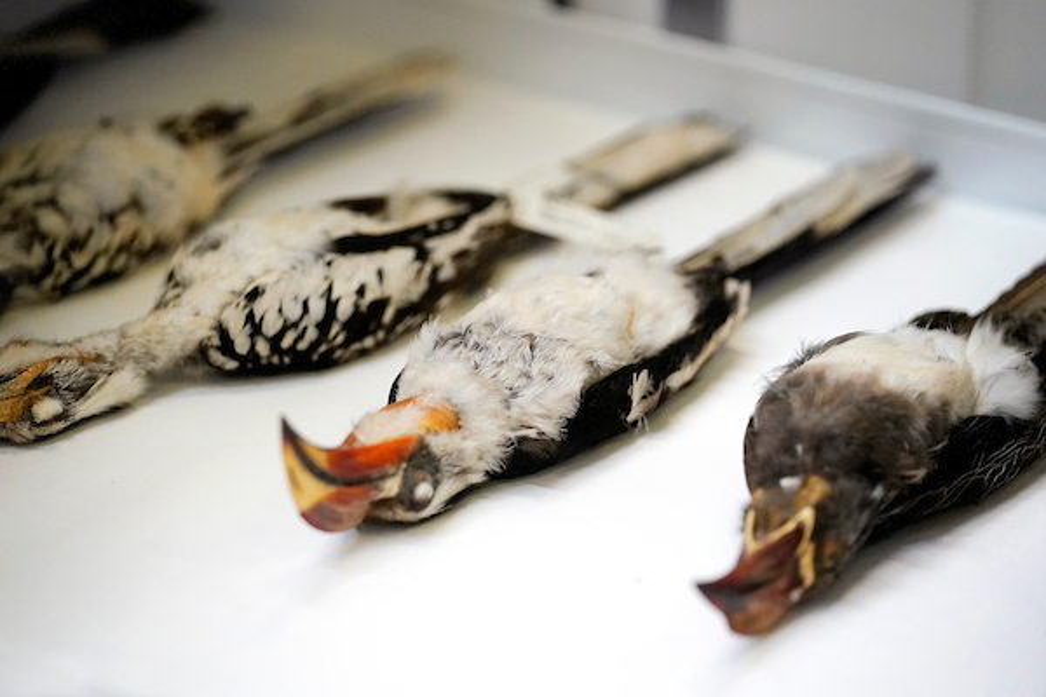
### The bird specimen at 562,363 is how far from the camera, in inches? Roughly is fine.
32 inches

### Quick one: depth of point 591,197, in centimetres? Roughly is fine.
104 centimetres

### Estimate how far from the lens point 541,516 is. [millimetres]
804 millimetres

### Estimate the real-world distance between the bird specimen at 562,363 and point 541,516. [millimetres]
73 millimetres

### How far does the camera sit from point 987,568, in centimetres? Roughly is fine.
75 centimetres

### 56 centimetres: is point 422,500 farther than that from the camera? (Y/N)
Y

